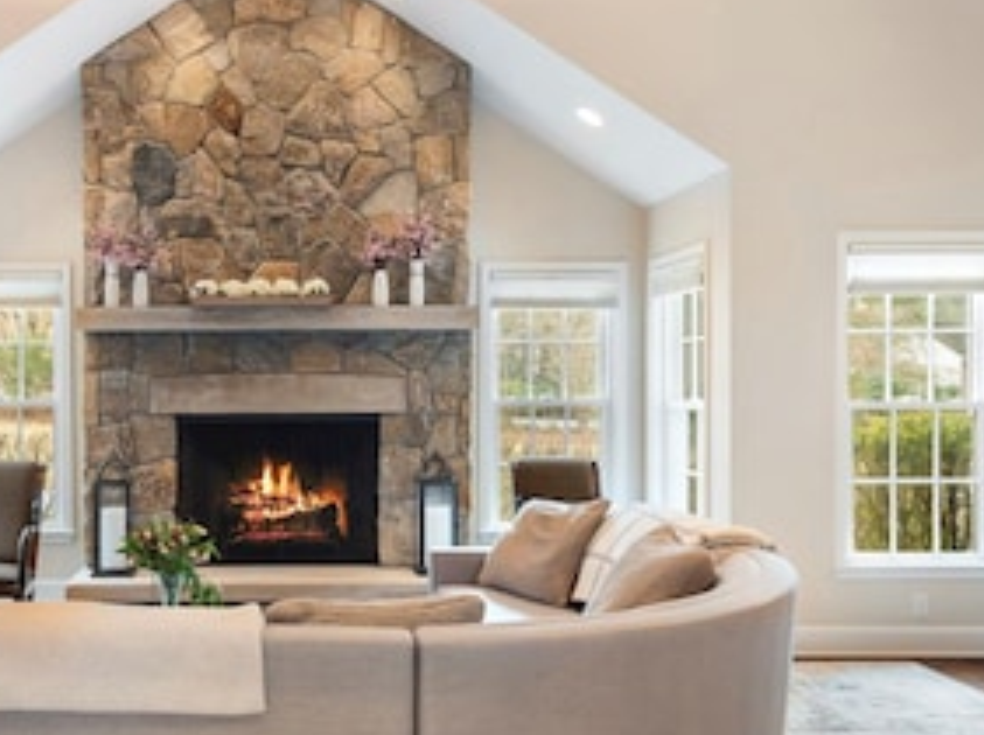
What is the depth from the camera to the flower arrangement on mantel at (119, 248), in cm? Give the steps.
Edges: (87, 247), (157, 246)
Actual span across the view ≈ 39.6 cm
Apparent span = √((157 − 87)² + (247 − 246)²) = 70 px
Focal length ≈ 1560 px
Distance = focal length × actual span / apparent span = 1560 × 39.6 / 70 = 882.5 cm
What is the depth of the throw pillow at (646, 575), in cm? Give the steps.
Edges: (591, 604), (718, 578)
Actual span across the view ≈ 37.1 cm
Apparent span = √((718 − 591)² + (604 − 578)²) = 130 px
Distance = focal length × actual span / apparent span = 1560 × 37.1 / 130 = 445.2 cm
